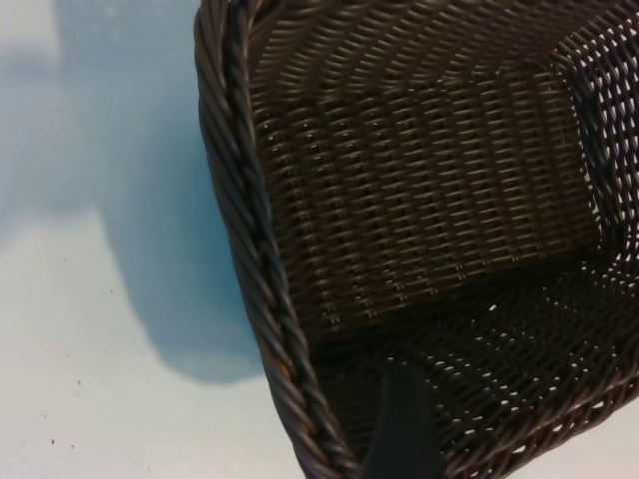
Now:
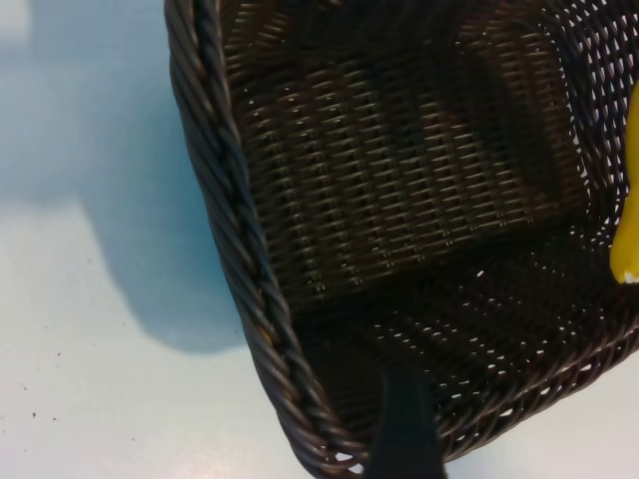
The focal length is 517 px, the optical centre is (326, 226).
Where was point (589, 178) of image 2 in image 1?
[600, 214]
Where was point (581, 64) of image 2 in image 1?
[593, 103]
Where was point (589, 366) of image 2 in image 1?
[601, 404]
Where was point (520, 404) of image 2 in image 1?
[533, 441]
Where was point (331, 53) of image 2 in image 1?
[349, 91]
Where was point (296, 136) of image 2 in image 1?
[313, 170]
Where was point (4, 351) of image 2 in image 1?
[26, 378]
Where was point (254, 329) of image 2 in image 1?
[272, 363]
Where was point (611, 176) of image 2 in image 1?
[622, 212]
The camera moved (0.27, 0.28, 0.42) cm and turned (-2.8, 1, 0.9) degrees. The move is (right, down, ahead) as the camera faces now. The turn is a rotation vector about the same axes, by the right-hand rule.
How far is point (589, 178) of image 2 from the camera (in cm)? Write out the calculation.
In image 1: (600, 214)
Lens distortion: small
With the camera's turn undone = (600, 214) rotated by (2.8, -1, -0.9) degrees = (589, 185)
Parallax in y = 185 − 178 = 7 px, too small to triangulate
Depth by eye ≈ 25.6 cm
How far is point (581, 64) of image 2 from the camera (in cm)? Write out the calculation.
In image 1: (593, 103)
Lens distortion: small
With the camera's turn undone = (593, 103) rotated by (2.8, -1, -0.9) degrees = (583, 73)
Parallax in y = 73 − 64 = 9 px, too small to triangulate
Depth by eye ≈ 24.3 cm
